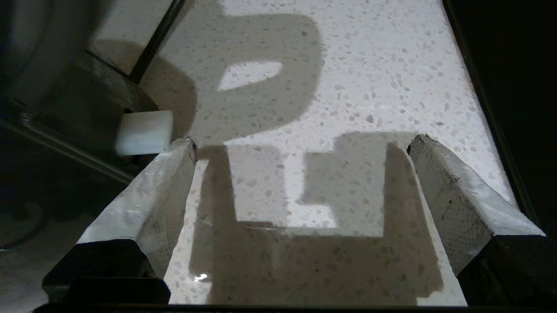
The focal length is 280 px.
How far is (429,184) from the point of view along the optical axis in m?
0.103

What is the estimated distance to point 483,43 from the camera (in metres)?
0.156

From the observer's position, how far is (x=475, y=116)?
146 millimetres

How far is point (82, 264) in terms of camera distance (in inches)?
2.58

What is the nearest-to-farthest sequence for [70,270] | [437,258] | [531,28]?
[70,270] → [437,258] → [531,28]

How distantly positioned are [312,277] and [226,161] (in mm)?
72

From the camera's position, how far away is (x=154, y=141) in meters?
0.121

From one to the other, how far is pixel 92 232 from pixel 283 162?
92mm

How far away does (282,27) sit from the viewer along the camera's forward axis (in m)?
0.188

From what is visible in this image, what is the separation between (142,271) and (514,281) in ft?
0.295

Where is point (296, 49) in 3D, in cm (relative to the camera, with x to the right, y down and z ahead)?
(1.2, -7.1, 17.9)

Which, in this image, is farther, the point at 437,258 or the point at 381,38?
the point at 381,38

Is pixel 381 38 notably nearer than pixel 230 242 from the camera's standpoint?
No

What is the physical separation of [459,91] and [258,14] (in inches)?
5.36

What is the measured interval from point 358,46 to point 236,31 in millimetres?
81

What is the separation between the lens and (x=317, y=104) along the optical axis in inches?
6.36

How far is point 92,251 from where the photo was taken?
68mm

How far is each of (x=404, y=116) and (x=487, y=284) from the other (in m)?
0.101

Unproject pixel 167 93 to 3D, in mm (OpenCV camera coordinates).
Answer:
(-67, -42, 172)

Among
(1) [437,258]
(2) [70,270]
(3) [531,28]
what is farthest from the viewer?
(3) [531,28]

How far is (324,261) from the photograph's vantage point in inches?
5.07

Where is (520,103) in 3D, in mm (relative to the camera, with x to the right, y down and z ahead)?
(123, -29, 141)

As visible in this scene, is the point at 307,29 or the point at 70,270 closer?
the point at 70,270
